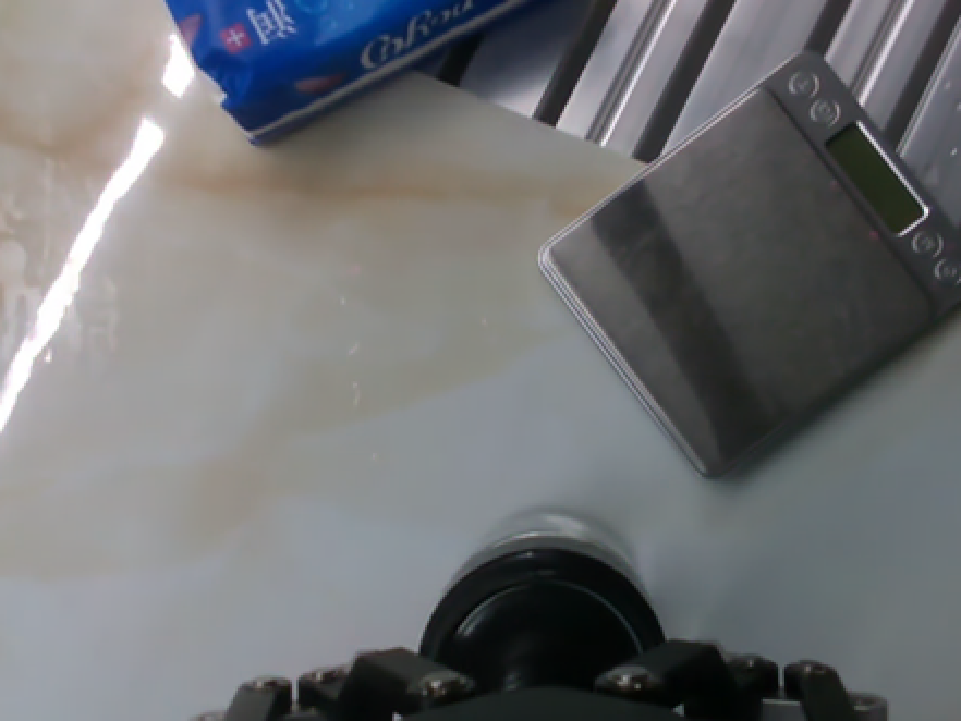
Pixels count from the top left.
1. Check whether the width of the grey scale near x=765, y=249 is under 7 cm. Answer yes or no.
no
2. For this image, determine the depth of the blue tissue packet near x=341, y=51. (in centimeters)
33.4 cm
